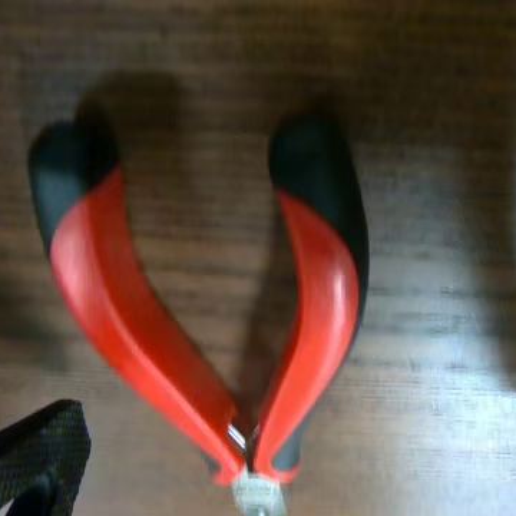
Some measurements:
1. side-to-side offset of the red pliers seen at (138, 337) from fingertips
It's 0.030 meters left.
